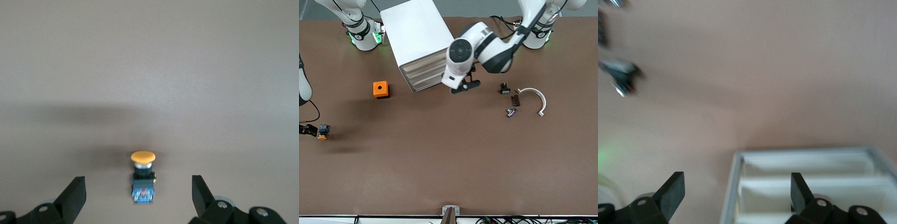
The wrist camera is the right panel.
Compared with the point at column 690, row 73, is the point at column 626, row 158 closer to the camera?
No.
Compared with the cabinet at column 836, row 185, is the point at column 621, row 170 closer to the camera?
No.
Compared with the point at column 778, row 120, is the point at column 827, row 187 closer to the camera?
Yes.
